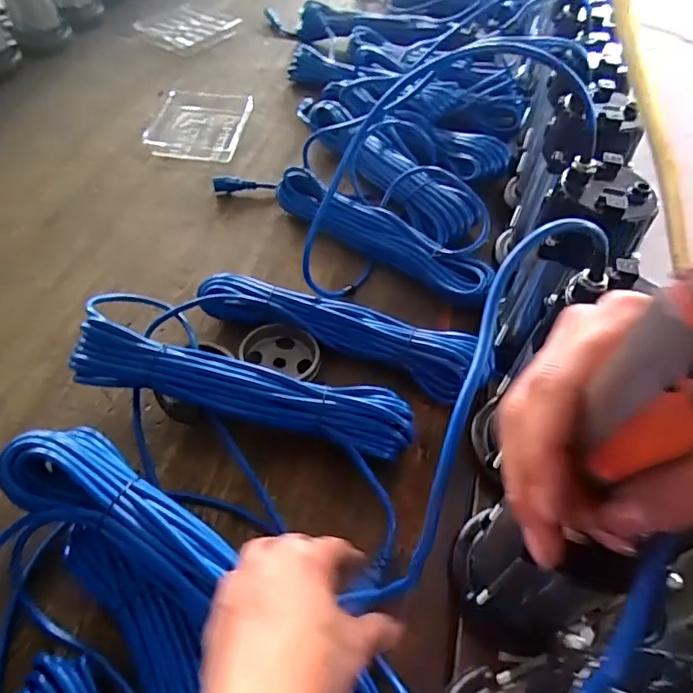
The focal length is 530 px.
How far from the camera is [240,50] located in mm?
1166

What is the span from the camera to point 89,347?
1.711 feet

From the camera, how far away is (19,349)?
0.629 m

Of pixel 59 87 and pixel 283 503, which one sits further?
pixel 59 87

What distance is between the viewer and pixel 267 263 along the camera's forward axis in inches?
29.25

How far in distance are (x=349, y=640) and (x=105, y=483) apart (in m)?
0.254

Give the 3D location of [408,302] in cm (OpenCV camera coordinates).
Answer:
(8.3, -5.8, 71.3)

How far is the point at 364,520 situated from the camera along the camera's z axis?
497mm

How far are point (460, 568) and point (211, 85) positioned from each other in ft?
3.430

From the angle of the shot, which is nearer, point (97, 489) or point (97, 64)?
point (97, 489)

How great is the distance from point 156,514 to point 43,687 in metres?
0.135

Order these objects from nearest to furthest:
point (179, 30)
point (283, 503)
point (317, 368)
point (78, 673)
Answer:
point (78, 673)
point (283, 503)
point (317, 368)
point (179, 30)

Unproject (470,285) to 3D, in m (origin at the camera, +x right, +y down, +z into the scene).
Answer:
(0.156, -0.077, 0.672)

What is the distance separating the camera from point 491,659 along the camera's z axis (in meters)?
0.438

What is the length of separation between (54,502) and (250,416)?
18.0 cm

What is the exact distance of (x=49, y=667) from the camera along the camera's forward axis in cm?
38.9

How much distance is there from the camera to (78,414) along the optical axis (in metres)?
0.578

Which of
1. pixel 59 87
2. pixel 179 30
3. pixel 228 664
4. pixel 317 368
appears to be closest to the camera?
pixel 228 664

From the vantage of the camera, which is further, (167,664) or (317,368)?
(317,368)

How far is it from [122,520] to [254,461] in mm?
135

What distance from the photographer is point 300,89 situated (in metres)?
1.063

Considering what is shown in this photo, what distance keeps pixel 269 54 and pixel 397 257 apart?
727mm

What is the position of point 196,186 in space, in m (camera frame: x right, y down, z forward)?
(-0.242, -0.257, 0.861)
